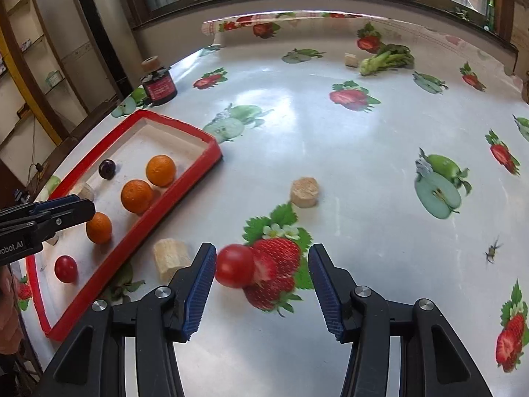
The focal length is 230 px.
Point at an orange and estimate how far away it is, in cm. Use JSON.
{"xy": [159, 167], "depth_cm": 22.2}
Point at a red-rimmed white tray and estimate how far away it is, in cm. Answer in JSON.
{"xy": [145, 135], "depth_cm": 31.6}
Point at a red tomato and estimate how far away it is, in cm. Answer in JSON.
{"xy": [235, 263], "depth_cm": 15.1}
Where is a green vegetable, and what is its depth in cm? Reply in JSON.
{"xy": [392, 55], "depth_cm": 32.0}
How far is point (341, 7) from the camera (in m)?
0.841
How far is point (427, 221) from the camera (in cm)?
16.4
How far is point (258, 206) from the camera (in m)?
0.206
